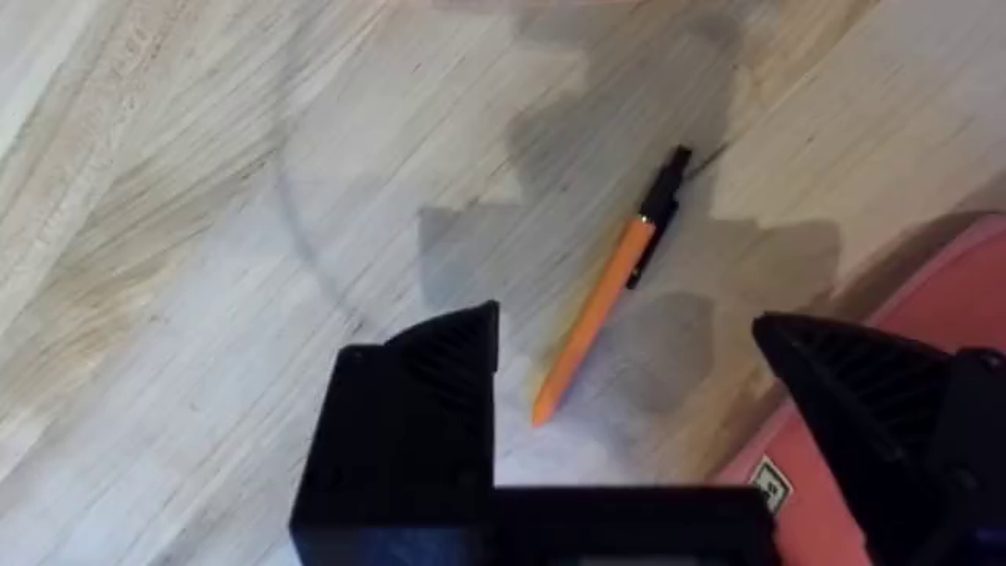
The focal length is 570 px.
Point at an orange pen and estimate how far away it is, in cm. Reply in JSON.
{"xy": [648, 225], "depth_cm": 24.4}
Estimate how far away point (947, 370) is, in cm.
15.7
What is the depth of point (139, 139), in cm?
26.0
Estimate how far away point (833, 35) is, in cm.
22.5
